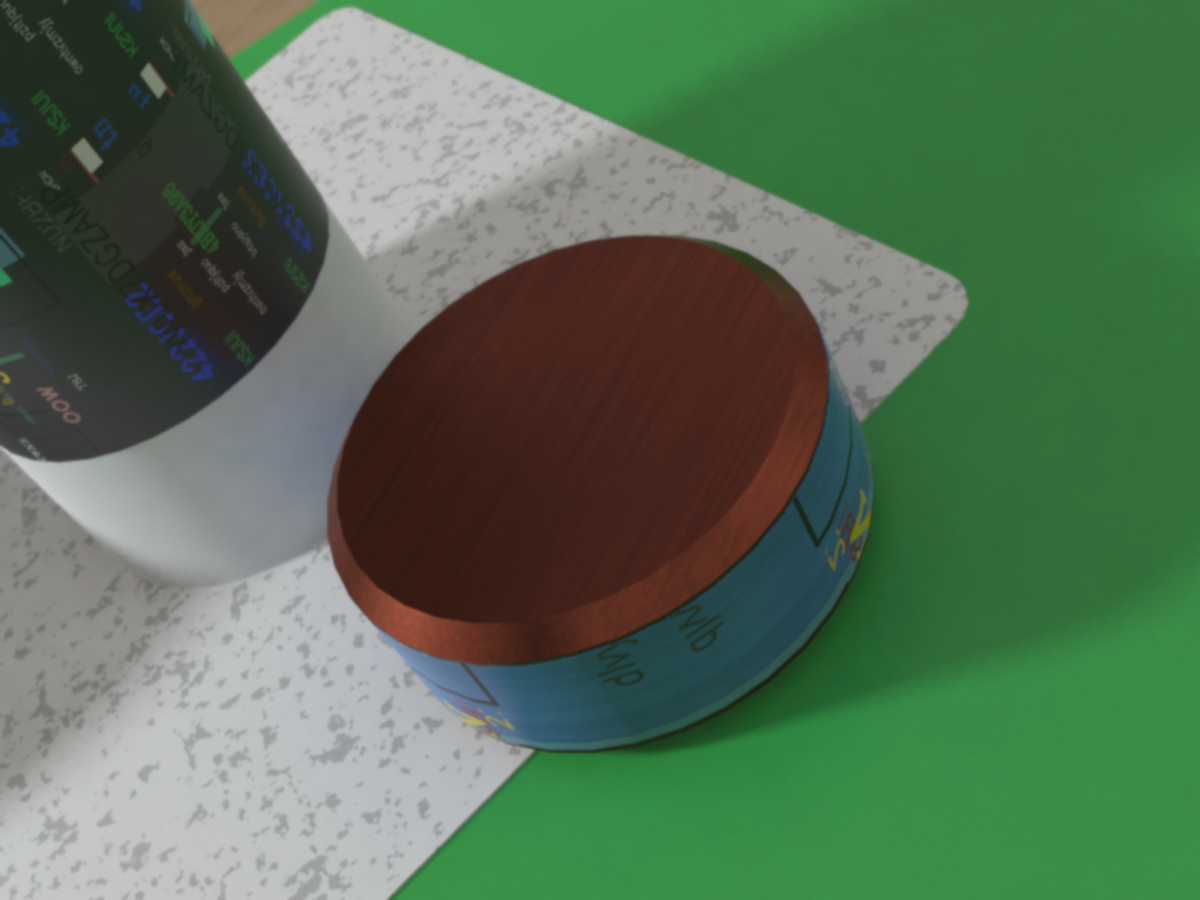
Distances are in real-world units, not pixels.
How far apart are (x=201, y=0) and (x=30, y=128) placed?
6.087 ft

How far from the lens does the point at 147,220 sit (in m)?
0.262

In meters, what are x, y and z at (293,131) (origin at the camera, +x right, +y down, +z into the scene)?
(-0.076, -0.079, 0.408)

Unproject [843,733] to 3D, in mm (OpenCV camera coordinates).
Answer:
(36, 42, 244)

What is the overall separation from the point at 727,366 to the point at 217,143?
9.3 centimetres

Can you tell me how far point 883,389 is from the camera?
282mm

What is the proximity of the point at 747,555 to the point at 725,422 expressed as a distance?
2.2 cm

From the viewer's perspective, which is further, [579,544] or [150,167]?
[150,167]

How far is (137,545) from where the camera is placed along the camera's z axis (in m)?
0.309

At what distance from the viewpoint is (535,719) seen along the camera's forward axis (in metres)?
0.248

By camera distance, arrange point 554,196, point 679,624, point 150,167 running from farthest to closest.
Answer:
1. point 554,196
2. point 150,167
3. point 679,624

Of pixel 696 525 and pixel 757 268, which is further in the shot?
pixel 757 268

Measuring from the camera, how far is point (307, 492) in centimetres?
30.5

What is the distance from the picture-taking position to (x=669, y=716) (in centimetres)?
24.6

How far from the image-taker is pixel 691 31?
1.218 ft

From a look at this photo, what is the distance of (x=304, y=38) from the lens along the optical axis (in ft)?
1.428

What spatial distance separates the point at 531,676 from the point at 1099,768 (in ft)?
0.261
